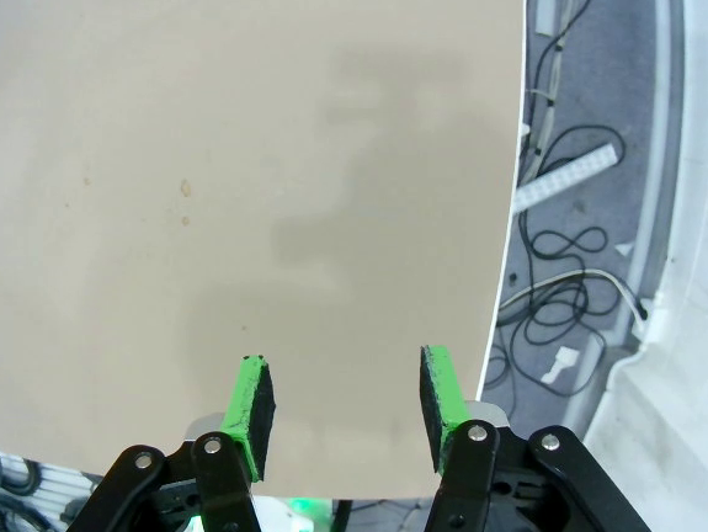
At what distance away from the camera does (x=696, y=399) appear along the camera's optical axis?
0.981m

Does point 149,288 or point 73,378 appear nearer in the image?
point 149,288

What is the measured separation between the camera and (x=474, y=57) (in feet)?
0.854

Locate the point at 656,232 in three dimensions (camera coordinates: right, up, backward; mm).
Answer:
(1008, 117, -1244)

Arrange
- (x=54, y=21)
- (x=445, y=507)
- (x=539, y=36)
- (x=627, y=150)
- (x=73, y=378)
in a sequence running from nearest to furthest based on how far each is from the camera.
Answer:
(x=445, y=507) < (x=54, y=21) < (x=73, y=378) < (x=539, y=36) < (x=627, y=150)

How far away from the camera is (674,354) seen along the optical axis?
1121 millimetres

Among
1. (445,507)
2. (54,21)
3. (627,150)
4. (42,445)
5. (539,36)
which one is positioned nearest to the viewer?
(445,507)

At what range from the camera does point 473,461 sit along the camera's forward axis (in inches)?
3.63

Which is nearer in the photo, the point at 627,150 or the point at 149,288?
the point at 149,288

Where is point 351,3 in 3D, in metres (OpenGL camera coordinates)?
(0.000, 0.164, -0.246)

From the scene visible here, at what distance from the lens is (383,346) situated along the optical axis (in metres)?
0.328

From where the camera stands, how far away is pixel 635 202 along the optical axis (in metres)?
1.209

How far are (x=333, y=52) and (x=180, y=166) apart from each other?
0.405 ft

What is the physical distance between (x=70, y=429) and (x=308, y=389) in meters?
0.241

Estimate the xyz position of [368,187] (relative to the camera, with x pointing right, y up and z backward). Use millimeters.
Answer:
(10, 51, -287)

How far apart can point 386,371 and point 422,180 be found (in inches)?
5.76

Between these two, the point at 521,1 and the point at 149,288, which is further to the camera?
the point at 149,288

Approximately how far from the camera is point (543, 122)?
112.5cm

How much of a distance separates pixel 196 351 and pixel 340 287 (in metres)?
0.122

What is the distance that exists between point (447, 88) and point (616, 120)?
116.8 cm

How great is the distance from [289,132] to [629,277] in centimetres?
140.6

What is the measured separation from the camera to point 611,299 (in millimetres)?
1316

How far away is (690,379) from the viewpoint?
3.371 ft
